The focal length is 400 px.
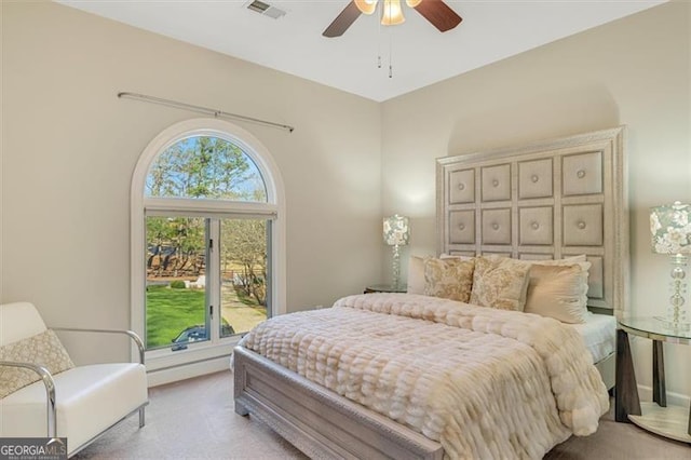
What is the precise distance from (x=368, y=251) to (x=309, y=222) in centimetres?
100

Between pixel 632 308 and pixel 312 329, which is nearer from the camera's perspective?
pixel 312 329

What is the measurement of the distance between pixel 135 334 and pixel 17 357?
0.76 meters

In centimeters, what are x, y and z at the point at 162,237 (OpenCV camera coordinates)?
(-165, 6, 356)

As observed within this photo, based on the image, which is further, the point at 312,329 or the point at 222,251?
the point at 222,251

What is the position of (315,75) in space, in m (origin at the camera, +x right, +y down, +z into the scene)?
(-0.32, -1.69, 4.32)

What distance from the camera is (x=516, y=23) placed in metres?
3.24

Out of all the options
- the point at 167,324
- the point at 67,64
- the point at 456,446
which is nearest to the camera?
the point at 456,446

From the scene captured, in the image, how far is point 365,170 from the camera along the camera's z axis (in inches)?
198

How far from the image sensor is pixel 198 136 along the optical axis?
375 centimetres

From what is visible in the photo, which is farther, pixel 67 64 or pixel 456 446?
pixel 67 64

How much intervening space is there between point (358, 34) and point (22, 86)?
258cm

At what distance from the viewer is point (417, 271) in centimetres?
381

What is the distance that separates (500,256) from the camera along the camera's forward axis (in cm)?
370

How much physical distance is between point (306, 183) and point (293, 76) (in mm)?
1166

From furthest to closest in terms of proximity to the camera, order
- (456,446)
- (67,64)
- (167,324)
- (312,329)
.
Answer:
1. (167,324)
2. (67,64)
3. (312,329)
4. (456,446)

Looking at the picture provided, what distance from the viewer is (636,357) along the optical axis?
122 inches

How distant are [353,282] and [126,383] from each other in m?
2.81

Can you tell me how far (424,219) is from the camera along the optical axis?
4.65m

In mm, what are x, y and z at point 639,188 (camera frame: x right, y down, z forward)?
(2291, -324, 3086)

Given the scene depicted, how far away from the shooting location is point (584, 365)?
2301 millimetres

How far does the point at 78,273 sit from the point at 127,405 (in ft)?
3.86

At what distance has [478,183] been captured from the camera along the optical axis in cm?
399
